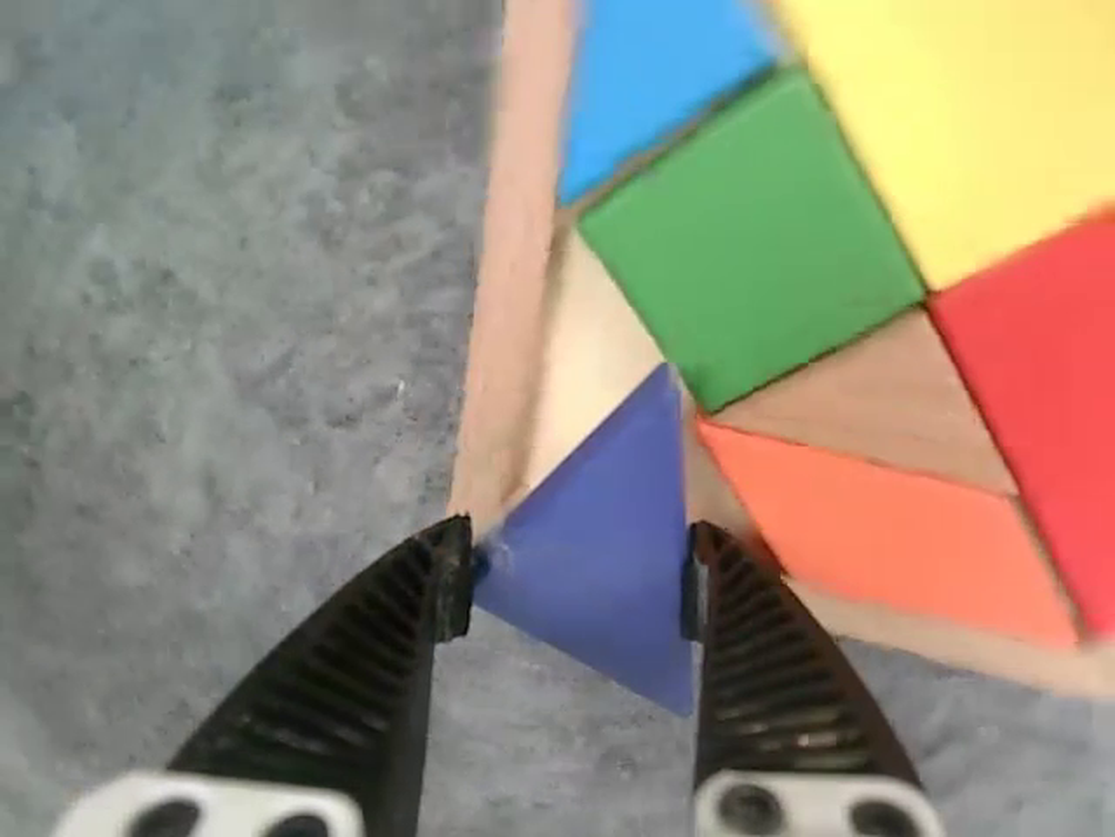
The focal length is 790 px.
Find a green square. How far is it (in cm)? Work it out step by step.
Position in the image: (748, 244)
Edge pixels: (632, 304), (865, 176)
Size in pixels = √((865 − 632)² + (304 − 176)²) = 266 px
Actual size ≈ 3.5 cm
Depth = focal length × actual size / size in pixels = 790 × 3.5 / 266 = 10.4 cm
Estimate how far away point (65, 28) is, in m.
0.115
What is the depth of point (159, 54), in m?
0.116
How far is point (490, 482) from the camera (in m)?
0.142
